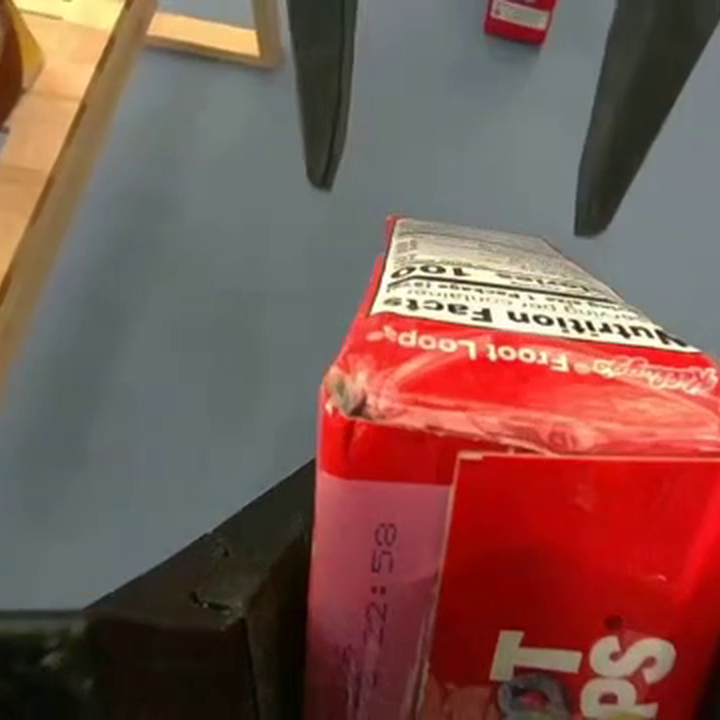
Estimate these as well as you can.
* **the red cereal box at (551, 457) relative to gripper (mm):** 3 to the right; 28 up; 45 back
